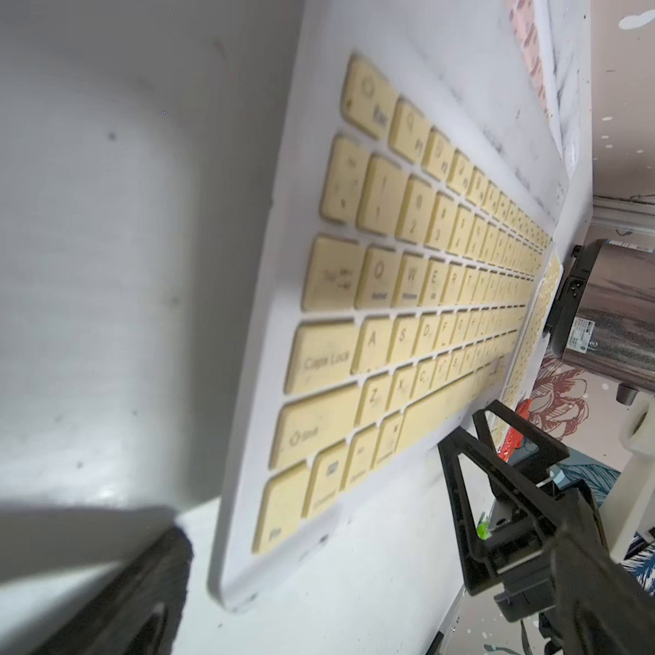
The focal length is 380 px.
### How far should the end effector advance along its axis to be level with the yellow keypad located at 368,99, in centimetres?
2.9

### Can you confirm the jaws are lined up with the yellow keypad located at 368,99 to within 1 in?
No.

